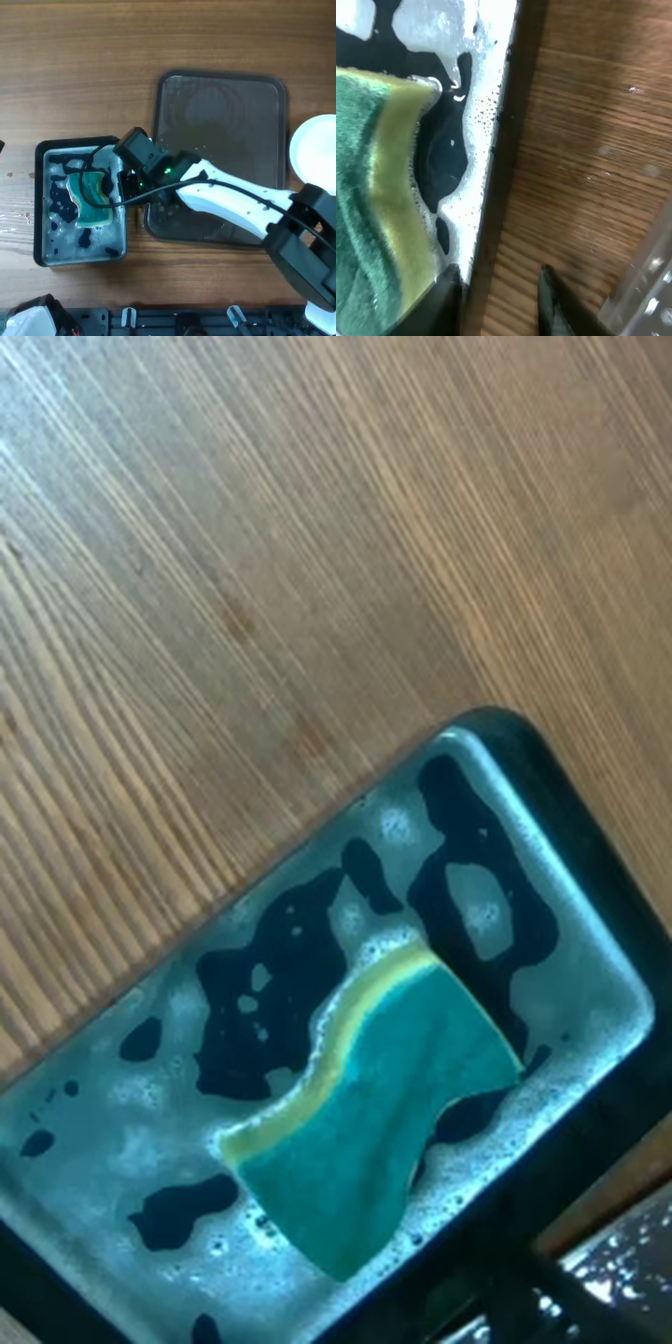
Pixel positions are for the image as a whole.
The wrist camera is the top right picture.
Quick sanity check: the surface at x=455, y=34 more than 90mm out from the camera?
yes

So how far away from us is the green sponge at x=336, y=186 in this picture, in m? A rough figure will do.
Looks like 0.12m.

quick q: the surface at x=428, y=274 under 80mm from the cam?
no

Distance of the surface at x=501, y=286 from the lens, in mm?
I'd estimate 132mm.

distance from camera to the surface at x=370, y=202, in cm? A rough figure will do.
Depth: 12cm.

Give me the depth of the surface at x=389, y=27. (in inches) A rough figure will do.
The camera is 5in from the surface at x=389, y=27.

